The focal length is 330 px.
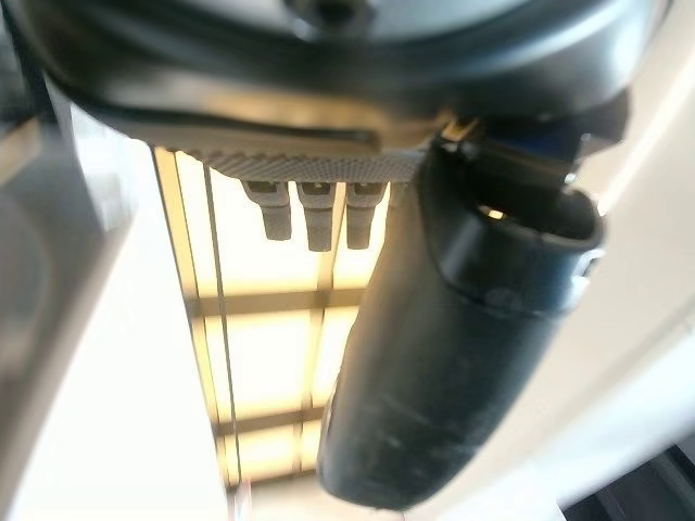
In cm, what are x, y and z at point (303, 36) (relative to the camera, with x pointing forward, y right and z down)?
(3.7, -0.7, -2.7)

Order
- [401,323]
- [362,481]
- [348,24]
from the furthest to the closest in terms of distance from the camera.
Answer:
[362,481] > [401,323] > [348,24]

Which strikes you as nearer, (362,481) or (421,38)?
(421,38)

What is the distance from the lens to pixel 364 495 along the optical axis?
8.7 centimetres

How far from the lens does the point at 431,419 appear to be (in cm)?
6.8

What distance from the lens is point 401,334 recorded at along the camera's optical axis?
60 mm

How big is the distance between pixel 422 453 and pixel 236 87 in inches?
3.02

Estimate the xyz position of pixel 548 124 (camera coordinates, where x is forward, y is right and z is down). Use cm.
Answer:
(4.6, 2.6, -2.1)

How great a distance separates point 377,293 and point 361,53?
3.9cm

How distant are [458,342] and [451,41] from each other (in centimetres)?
4.2

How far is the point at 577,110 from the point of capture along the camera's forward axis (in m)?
0.044

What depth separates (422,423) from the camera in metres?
0.070

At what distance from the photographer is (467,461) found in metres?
0.075

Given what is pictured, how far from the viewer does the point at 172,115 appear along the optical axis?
0.046 meters

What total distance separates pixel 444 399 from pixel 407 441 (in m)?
0.018

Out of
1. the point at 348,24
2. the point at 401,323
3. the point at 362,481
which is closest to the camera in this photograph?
the point at 348,24

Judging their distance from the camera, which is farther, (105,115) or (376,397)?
(376,397)

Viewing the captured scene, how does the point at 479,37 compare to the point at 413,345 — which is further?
the point at 413,345

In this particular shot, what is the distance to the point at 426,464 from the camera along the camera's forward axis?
0.073 meters

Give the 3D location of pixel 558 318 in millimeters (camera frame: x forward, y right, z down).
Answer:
(51, 30, 7)

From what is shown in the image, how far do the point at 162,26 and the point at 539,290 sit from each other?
0.187ft

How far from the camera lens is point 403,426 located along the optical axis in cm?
7.3
